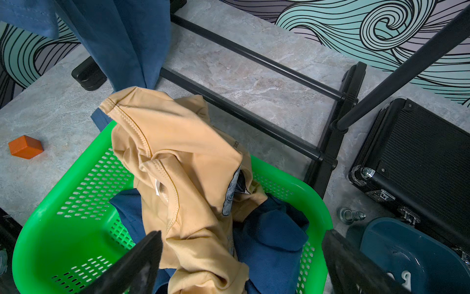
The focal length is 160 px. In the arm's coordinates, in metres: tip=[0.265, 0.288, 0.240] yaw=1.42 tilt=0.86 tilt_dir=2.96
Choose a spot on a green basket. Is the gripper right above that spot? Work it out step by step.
Green basket: at (74, 238)
Going straight down, the gripper lands at: (236, 227)
Offset right in the image ≈ -0.252 m
Offset up in the image ≈ -0.018 m
Image right, in the arm's axes = (cos(yaw), sin(yaw)) = (cos(1.42), sin(1.42)) = (0.150, 0.989)
Image up, in the arm's axes = (-sin(yaw), cos(yaw)) = (-0.989, 0.150)
Move = offset right × image right + offset up × image up = -0.252 × (0.150, 0.989) + (-0.018) × (-0.989, 0.150) = (-0.020, -0.252) m
Target = tip + move = (0.265, 0.288) + (-0.020, -0.252) = (0.245, 0.036) m
Distance to move = √((-0.020)² + (-0.252)²) = 0.253 m
Lined up (within 0.02 m)? 0.253 ≥ 0.02, so no
